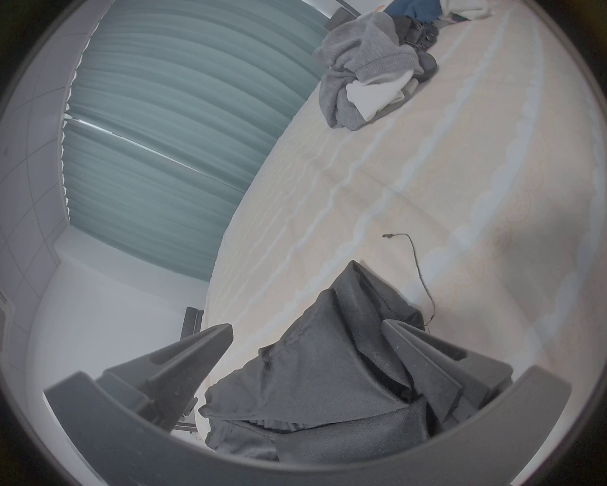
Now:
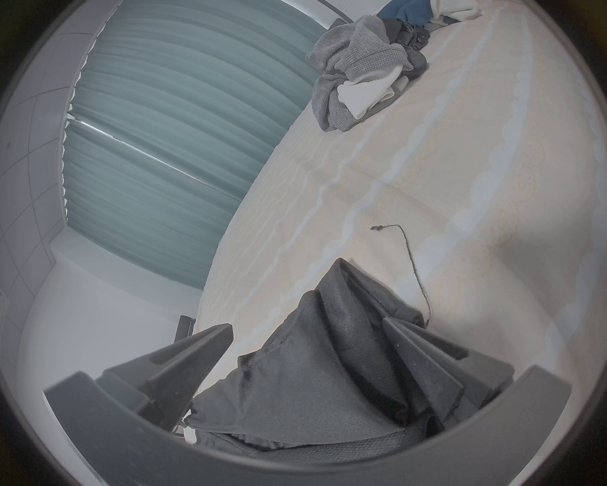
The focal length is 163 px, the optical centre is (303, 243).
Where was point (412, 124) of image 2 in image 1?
[421, 133]
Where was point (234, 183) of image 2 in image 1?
[237, 175]
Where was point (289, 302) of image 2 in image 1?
[304, 298]
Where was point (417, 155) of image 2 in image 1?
[426, 166]
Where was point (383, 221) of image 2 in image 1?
[393, 229]
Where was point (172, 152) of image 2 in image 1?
[173, 146]
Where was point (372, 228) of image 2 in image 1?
[383, 235]
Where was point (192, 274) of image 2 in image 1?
[198, 266]
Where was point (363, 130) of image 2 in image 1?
[372, 132]
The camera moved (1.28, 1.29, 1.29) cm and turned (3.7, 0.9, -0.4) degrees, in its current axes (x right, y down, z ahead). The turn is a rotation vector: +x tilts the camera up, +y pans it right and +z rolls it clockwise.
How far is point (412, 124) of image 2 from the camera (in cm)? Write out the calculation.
Same point in image 1: (421, 133)
Lens distortion: too large to triangulate
Depth by eye ≈ 12.0 cm
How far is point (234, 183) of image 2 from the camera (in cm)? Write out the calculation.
Same point in image 1: (237, 175)
Lens distortion: small
With the camera's turn undone = (237, 175) rotated by (-3.7, -0.9, 0.4) degrees = (236, 186)
Shift in y = 186 - 183 = 3 px, too small to triangulate
Depth by eye ≈ 139.9 cm
